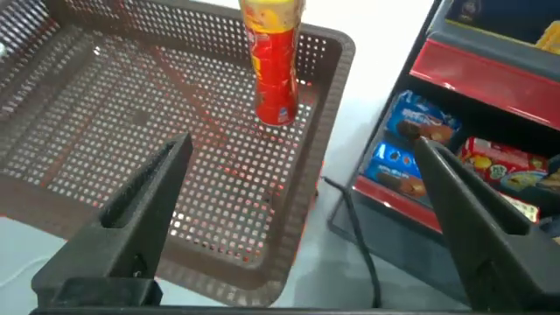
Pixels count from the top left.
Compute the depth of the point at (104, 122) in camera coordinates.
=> 42.9 cm
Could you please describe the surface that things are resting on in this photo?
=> Things are resting on a plain, smooth, whitish surface.
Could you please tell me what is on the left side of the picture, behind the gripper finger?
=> A brown perforated plastic basket
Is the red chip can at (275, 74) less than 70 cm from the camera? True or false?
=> true
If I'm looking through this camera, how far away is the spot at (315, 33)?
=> 39.1 cm
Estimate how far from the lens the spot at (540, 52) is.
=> 28.7 cm
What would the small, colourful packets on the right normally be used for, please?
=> They would normally be used to hold snacks and keep them fresh until they are eaten.
